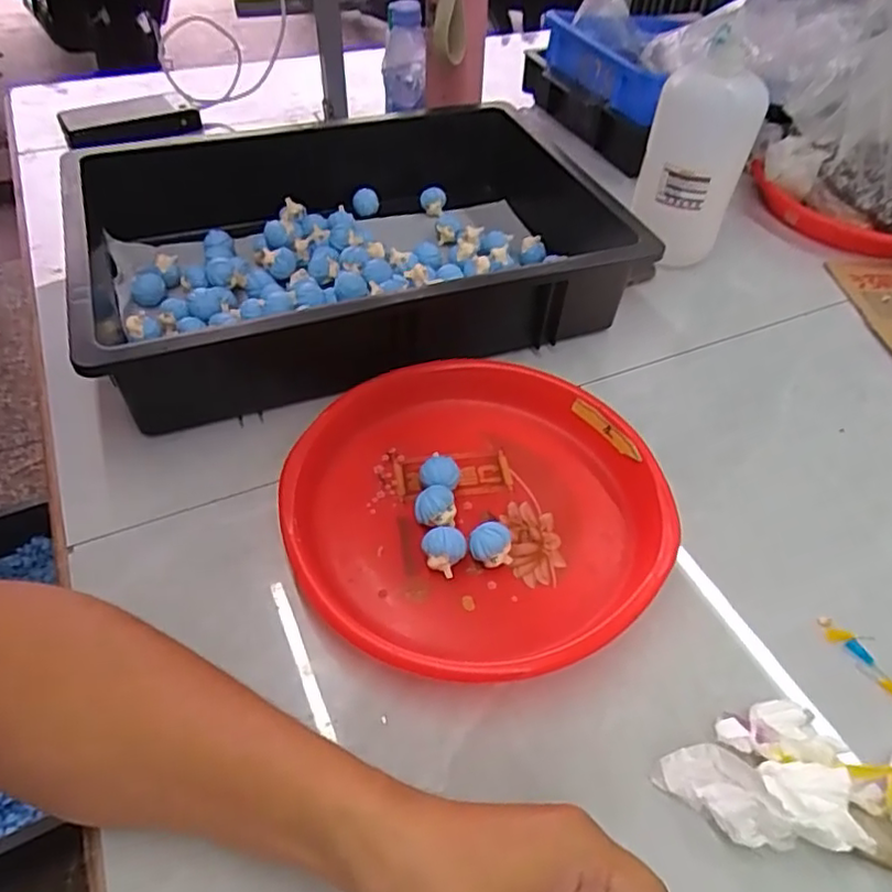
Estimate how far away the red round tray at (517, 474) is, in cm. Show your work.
Endpoints: (279, 520), (679, 520)
Physical span ≈ 27.6 cm
Span in the image = 679 − 279 = 400 px
Focal length ≈ 660 px
Distance from the camera = focal length × physical span ÷ span in the image = 660 × 27.6 ÷ 400 = 45.5 cm
